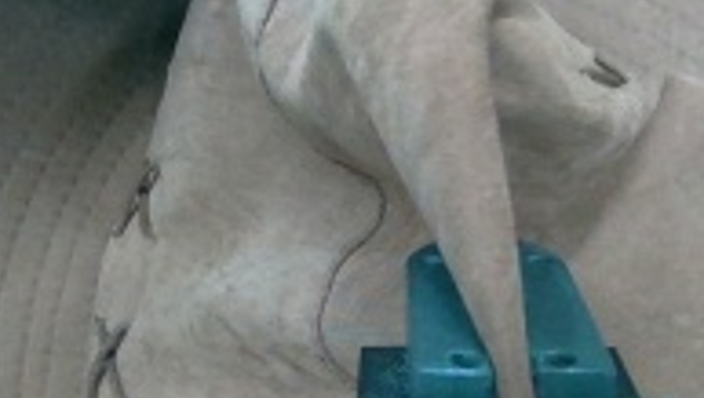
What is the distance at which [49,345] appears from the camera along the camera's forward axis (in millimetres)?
185

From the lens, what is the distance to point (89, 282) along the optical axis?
0.191 meters

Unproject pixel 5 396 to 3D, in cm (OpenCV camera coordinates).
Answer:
(-7.7, 4.4, 17.8)

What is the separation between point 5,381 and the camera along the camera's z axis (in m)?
0.179

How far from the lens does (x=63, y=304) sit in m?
0.188

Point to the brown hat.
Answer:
(428, 56)

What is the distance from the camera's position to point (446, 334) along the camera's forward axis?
3.48 inches

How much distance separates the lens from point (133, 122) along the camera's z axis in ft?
0.635

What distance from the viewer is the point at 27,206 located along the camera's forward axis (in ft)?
0.611

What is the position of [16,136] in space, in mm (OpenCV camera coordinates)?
(-74, -13, 181)

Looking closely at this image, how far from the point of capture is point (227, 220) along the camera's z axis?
0.171m
